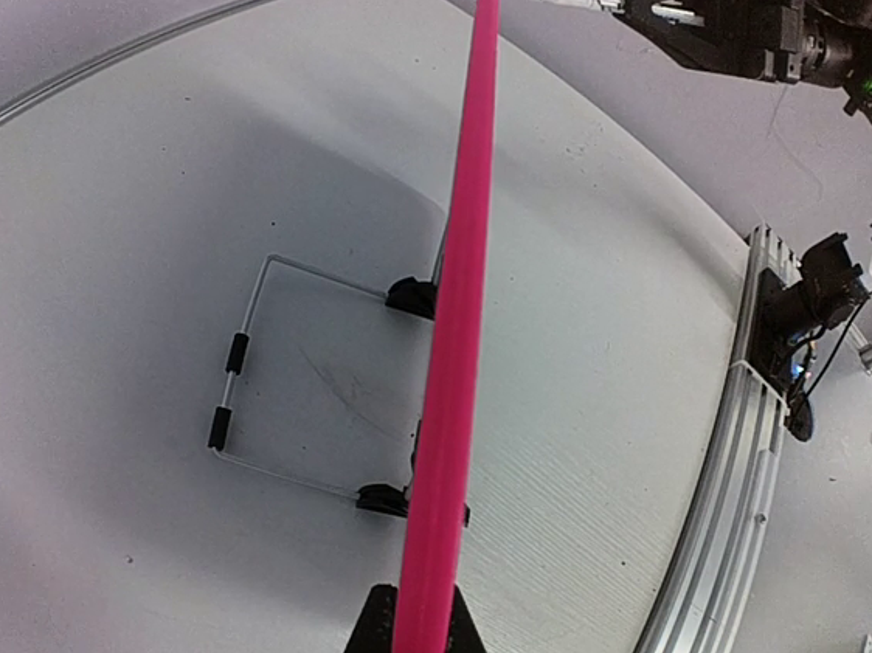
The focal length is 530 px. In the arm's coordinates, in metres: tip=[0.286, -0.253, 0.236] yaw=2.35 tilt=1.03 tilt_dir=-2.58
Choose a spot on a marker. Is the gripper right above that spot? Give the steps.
Marker: pixel (599, 2)
Where the gripper would land: (289, 608)
Gap right in the image: about 0.092 m
Gap up in the image: about 0.271 m
Image right, in the arm's axes = (cos(yaw), sin(yaw)) = (cos(2.35), sin(2.35)) = (-0.703, 0.711)
Image up, in the arm's axes = (-sin(yaw), cos(yaw)) = (-0.711, -0.703)
Move = gap right * image right + gap up * image up = 0.092 * (-0.703, 0.711) + 0.271 * (-0.711, -0.703) = (-0.257, -0.125) m
New position = tip + move = (0.286, -0.253) + (-0.257, -0.125) = (0.029, -0.378) m
Length of the move = sqrt((-0.257)^2 + (-0.125)^2) = 0.286 m
Lined up (within 0.02 m)? 0.286 >= 0.02, so no
